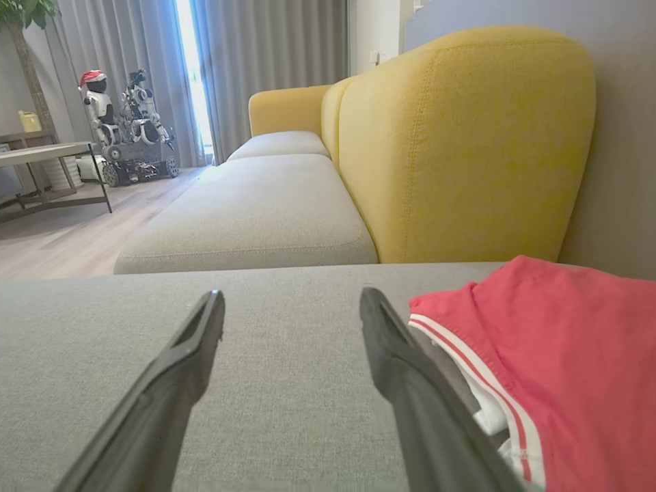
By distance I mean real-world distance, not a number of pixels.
- distance from point column 147, row 127 to point column 235, row 61: 1.10 m
- camera-to-point column 599, row 138 distance: 0.57 m
- depth of point column 235, row 61: 3.43 m
